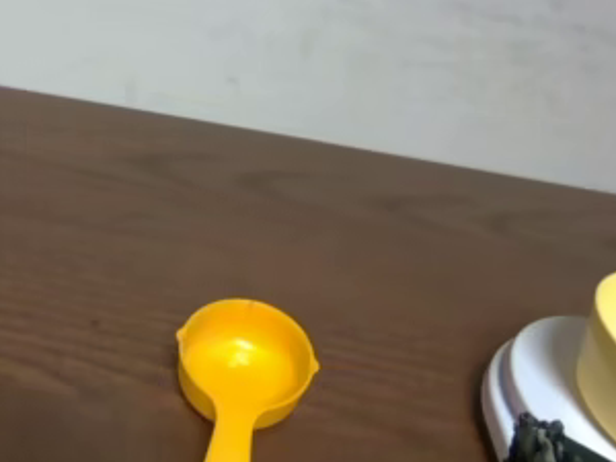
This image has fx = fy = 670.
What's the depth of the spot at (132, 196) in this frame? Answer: It's roughly 46.4 cm from the lens.
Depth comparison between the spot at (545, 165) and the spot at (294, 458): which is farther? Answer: The spot at (545, 165) is the farther one.
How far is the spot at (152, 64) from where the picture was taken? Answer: It's 57.8 cm away.
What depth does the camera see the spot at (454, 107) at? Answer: About 63.3 cm from the camera.
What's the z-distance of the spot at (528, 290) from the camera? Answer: Depth: 49.4 cm.
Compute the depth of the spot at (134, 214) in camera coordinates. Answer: Looks like 44.4 cm.
